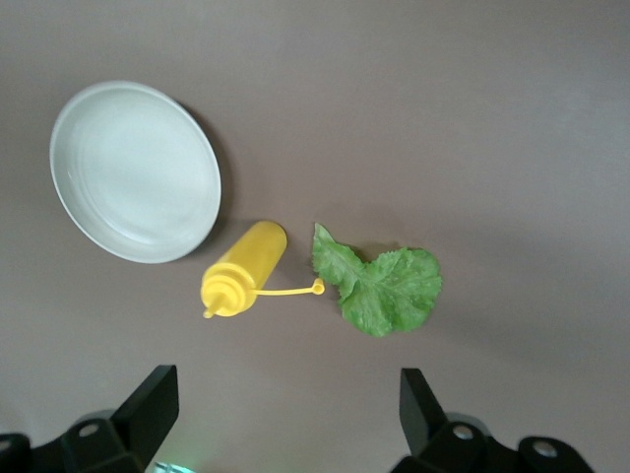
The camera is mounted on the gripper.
<question>Is the point at (325, 224) less than 100 cm from the camera?</question>
<answer>yep</answer>
<question>I'm trying to tell which is farther from the camera, the point at (122, 75) or the point at (445, 437).</question>
<answer>The point at (122, 75) is further.</answer>
<question>Guess how far the point at (157, 28) is from the lens. [cm]</question>
<answer>The point at (157, 28) sits about 38.7 cm away.</answer>
